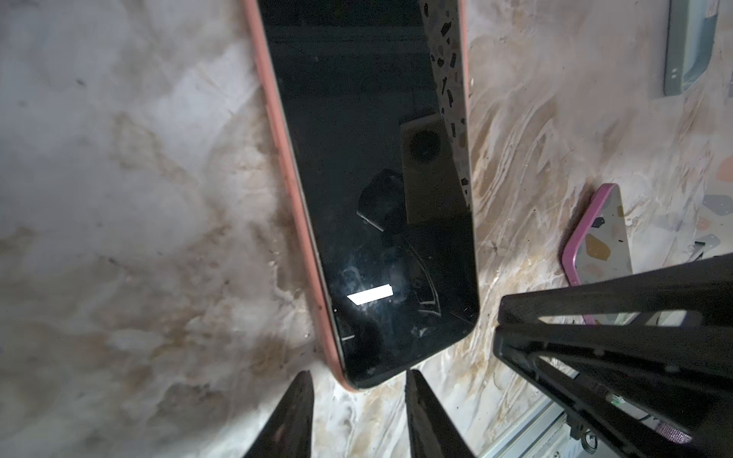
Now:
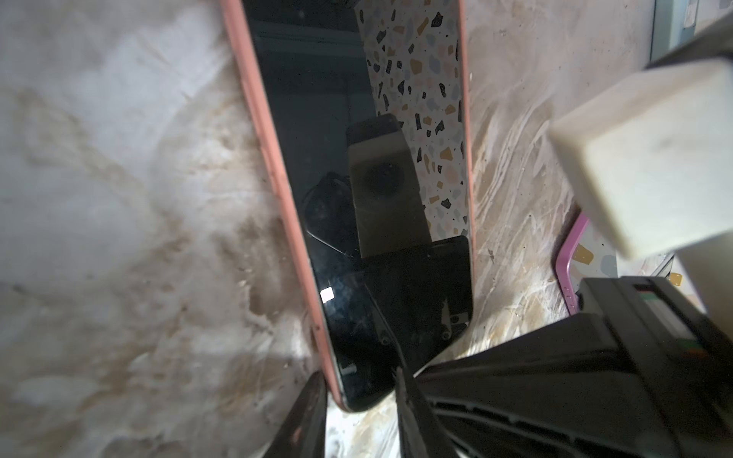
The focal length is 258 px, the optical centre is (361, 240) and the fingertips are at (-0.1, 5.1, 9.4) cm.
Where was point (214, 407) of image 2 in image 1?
[248, 365]
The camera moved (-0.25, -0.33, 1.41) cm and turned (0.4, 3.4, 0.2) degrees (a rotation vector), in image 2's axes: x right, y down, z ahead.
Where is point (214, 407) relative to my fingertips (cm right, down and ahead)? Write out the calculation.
In image 1: (248, 365)
Lens distortion: small
Corrected for the turn = (248, 365) rotated by (-0.4, -3.4, -0.2) degrees = (229, 371)
Disparity in y = 371 - 407 = -36 px
Pixels from centre = 371 - 240 = 131 px
Depth = (focal length · move down - pixels from centre · move ahead) / disparity = (258 · (-0.33) - 131 · 1.41) / (-36) = (-85.14 - 184.71) / (-36) = -269.85 / (-36) = 7.5 cm
Right of the camera ≈ -4.3 cm
Down from the camera ≈ 4.5 cm
From the fingertips = (right, down, depth) - fingertips = (-4.3, 4.5, 7.5) - (-0.1, 5.1, 9.4) = (-4.2, -0.6, -1.9) cm
Between the fingers? maybe
